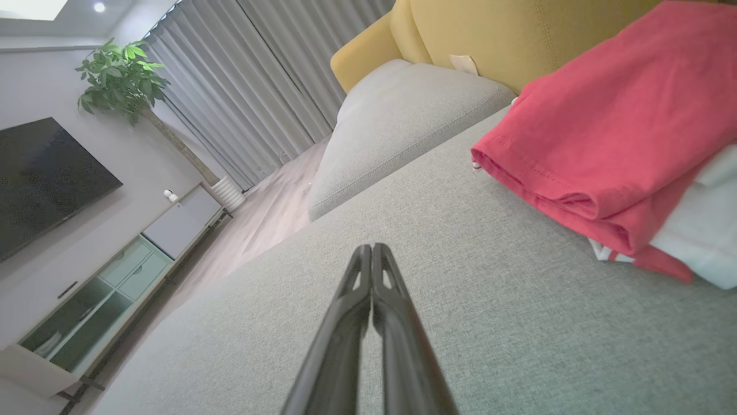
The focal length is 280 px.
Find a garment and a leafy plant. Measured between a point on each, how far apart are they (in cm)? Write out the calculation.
Garment: pixel (611, 114), depth ~ 16.9 cm
Leafy plant: pixel (121, 81), depth ~ 262.8 cm
Offset across the image ~ 288.8 cm
Depth offset = 262.8 - 16.9 = 245.9 cm
Distance = sqrt(offset across the image**2 + depth offset**2) = sqrt(288.8**2 + 245.9**2) = 379.3 cm
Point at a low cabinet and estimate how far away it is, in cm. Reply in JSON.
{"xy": [114, 270], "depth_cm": 186.7}
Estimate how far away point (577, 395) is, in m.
0.129
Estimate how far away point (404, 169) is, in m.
0.438
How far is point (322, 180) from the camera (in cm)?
74.4
